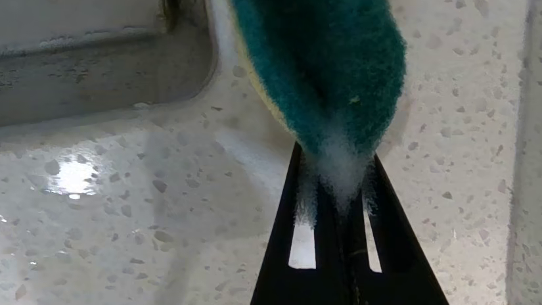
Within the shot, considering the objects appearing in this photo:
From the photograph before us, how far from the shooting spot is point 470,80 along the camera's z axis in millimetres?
131

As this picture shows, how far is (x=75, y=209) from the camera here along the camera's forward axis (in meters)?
0.12

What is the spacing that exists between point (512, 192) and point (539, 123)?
0.090 feet

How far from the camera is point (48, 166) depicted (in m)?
0.12

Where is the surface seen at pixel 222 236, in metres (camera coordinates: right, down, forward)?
(-0.015, 0.026, 0.129)

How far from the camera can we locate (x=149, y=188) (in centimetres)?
12.2

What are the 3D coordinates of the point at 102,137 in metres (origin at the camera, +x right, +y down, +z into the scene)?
(-0.047, -0.004, 0.118)

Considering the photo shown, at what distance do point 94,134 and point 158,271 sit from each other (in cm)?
4.5

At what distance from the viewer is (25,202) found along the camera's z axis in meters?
0.12

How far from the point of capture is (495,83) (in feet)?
0.43

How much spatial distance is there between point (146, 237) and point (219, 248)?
0.86 inches

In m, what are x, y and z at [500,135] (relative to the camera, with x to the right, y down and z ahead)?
(0.078, -0.006, 0.137)

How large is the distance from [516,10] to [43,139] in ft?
0.48

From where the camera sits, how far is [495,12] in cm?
12.7

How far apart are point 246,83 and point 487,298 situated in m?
0.12

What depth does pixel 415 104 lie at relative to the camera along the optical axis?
0.13 metres

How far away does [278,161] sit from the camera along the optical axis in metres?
0.13
